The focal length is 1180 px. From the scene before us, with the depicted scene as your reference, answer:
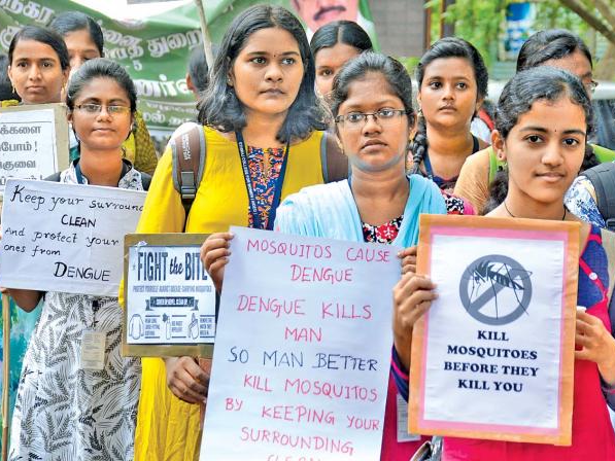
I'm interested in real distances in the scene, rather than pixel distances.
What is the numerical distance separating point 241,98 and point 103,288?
1.14 m

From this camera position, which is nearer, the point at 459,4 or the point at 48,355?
the point at 48,355

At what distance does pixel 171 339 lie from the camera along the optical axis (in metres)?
3.80

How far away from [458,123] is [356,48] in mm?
872

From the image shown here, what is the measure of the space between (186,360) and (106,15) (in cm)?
625

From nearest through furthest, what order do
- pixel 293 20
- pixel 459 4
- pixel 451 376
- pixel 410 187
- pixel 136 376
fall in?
1. pixel 451 376
2. pixel 410 187
3. pixel 293 20
4. pixel 136 376
5. pixel 459 4

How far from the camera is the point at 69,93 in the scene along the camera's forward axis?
5155 mm

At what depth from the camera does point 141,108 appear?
993 centimetres

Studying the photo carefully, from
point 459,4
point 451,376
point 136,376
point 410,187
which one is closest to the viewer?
point 451,376

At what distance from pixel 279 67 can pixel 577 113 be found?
1.28 meters

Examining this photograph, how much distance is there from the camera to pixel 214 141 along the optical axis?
13.7ft

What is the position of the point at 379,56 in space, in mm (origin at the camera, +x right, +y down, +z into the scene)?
(224, -543, 3674)

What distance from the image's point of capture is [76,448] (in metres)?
4.95

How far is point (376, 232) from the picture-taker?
3520 mm

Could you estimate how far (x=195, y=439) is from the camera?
418 centimetres

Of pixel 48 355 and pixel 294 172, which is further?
pixel 48 355

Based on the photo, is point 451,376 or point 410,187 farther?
point 410,187

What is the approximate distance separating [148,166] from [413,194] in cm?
266

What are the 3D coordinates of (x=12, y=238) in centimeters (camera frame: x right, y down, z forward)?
(-123, 3, 493)

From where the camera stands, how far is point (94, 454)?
4.95 meters

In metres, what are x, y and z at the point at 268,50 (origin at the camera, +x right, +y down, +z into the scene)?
(-0.14, -0.63, 4.17)

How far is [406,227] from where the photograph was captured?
11.5 feet

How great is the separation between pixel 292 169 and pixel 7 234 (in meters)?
1.42
